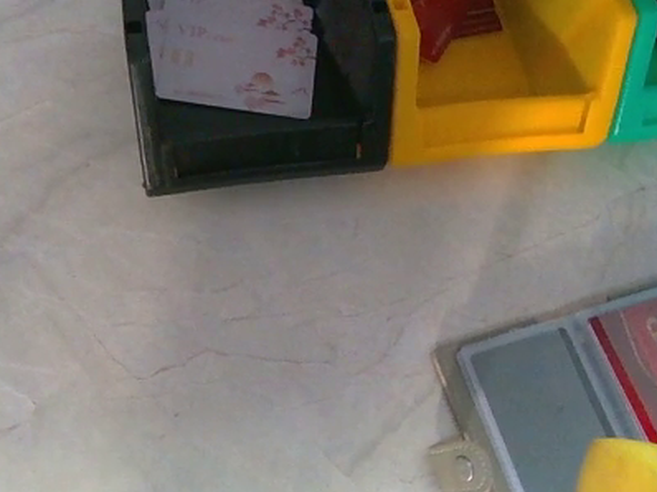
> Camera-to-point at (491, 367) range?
Around 0.325 m.
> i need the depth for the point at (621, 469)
Around 0.089 m.
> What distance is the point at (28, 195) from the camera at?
Around 0.315 m.
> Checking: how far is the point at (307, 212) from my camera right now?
Around 0.344 m.
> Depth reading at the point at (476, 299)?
Around 0.345 m.
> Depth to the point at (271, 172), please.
Around 0.312 m.
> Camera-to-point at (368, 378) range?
Around 0.319 m.
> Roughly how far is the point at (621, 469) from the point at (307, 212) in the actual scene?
Around 0.263 m.
